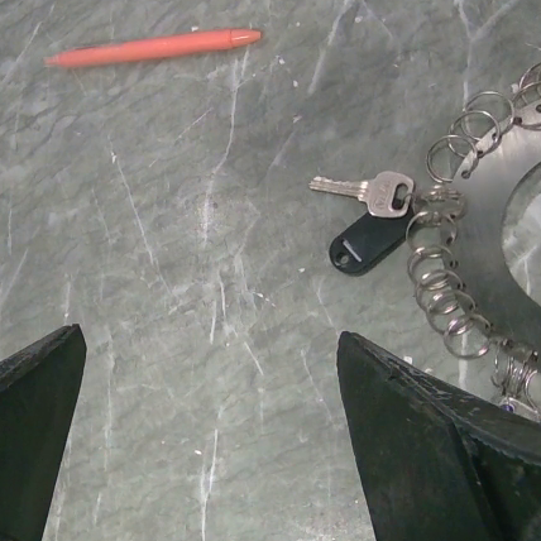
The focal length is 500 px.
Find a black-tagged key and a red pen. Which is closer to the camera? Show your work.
Black-tagged key: at (373, 237), depth ≈ 25.4 cm
Red pen: at (207, 41), depth ≈ 28.7 cm
Depths: 25.4 < 28.7
Closer: black-tagged key
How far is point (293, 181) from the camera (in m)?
0.275
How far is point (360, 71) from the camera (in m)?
0.266
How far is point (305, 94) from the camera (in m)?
0.275
